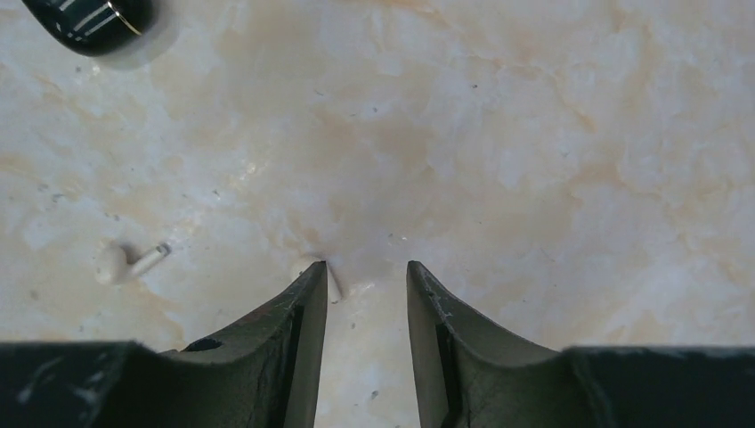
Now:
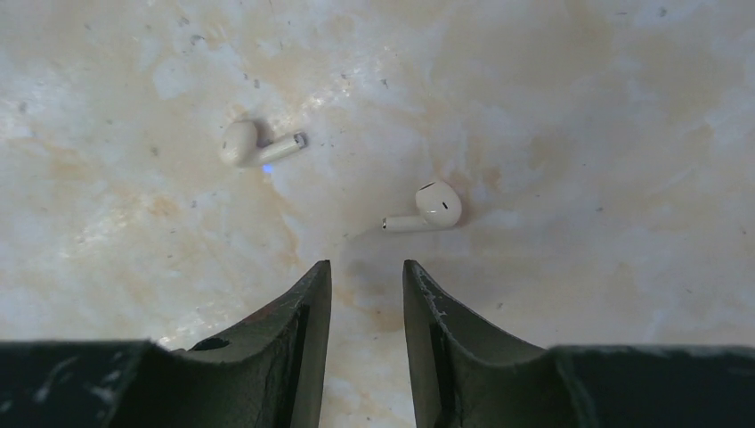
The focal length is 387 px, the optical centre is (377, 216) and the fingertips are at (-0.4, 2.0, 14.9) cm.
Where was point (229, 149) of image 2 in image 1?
[103, 272]
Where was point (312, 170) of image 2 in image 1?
[178, 269]
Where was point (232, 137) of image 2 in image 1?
[105, 262]
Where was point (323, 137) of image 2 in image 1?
[181, 242]
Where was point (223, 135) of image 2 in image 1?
[96, 264]
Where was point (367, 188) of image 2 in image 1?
[225, 270]
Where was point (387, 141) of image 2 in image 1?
[230, 231]
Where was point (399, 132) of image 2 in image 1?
[236, 223]
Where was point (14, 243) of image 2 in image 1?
out of view
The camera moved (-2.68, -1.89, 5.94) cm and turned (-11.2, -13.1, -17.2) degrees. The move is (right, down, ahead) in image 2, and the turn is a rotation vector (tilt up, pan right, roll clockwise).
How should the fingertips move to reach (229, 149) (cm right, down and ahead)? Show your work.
Same point in image 1: (103, 272)
Lens distortion: small
Corrected for the turn = (103, 272) rotated by (11.2, 13.1, 17.2) degrees = (223, 133)
Shift in y = 133 - 149 = -16 px
Pixels from centre = 133 - 216 = -83 px
Depth = (focal length * move down - pixels from centre * move ahead) / shift = (387 * (-1.89) - (-83) * 5.94) / (-16) = (-731.43 - (-493.02)) / (-16) = -238.41 / (-16) = 14.9 cm
Right of the camera = (x - centre x) * depth / focal length = (229 - 377) * 14.9 / 387 = -5.7 cm
Down from the camera = (y - centre y) * depth / focal length = (149 - 216) * 14.9 / 387 = -2.6 cm
From the fingertips = (right, down, depth) - fingertips = (-5.7, -2.6, 14.9) - (-0.4, 2.0, 14.9) = (-5.3, -4.6, 0.0) cm
Between the fingers? no
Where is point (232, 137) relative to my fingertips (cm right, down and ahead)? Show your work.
Same point in image 1: (105, 262)
Lens distortion: small
Corrected for the turn = (105, 262) rotated by (11.2, 13.1, 17.2) degrees = (226, 124)
Shift in y = 124 - 137 = -13 px
Pixels from centre = 124 - 216 = -92 px
Depth = (focal length * move down - pixels from centre * move ahead) / shift = (387 * (-1.89) - (-92) * 5.94) / (-13) = (-731.43 - (-546.48)) / (-13) = -184.95 / (-13) = 14.2 cm
Right of the camera = (x - centre x) * depth / focal length = (232 - 377) * 14.2 / 387 = -5.3 cm
Down from the camera = (y - centre y) * depth / focal length = (137 - 216) * 14.2 / 387 = -2.9 cm
From the fingertips = (right, down, depth) - fingertips = (-5.3, -2.9, 14.2) - (-0.4, 2.0, 14.9) = (-4.9, -4.9, -0.7) cm
Between the fingers? no
